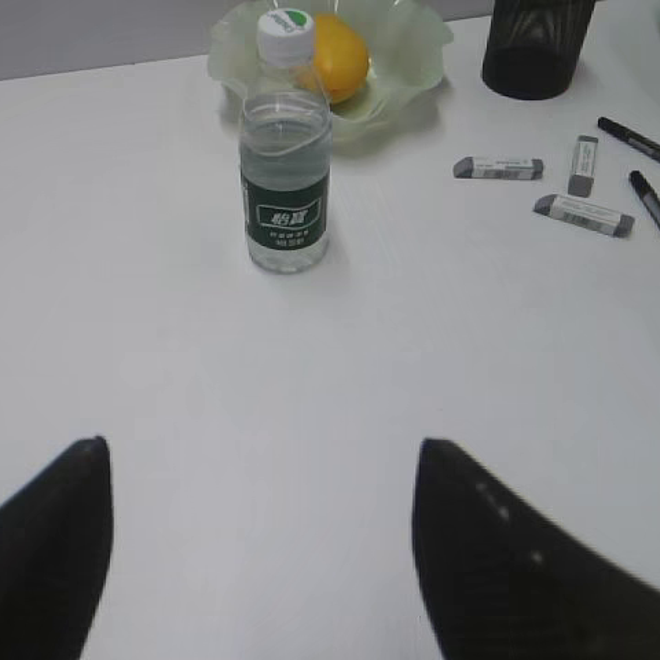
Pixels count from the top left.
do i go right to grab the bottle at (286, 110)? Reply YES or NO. YES
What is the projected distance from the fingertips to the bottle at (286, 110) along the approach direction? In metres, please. Still 0.314 m.
